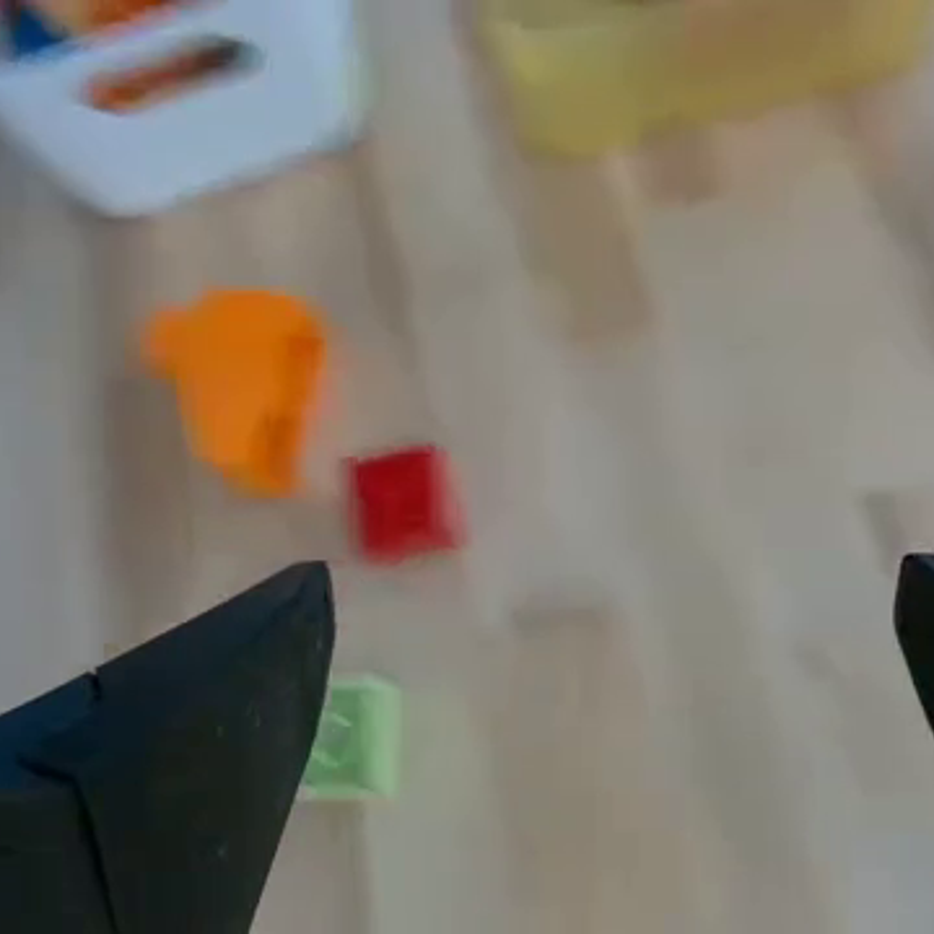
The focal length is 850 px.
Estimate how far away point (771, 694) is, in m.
0.26
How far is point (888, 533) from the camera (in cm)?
27.2
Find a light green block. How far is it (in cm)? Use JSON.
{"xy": [348, 735], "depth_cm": 24.2}
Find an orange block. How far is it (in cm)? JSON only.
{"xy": [245, 385], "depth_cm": 27.3}
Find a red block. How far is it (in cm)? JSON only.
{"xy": [403, 502], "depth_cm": 26.9}
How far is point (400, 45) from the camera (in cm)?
36.5
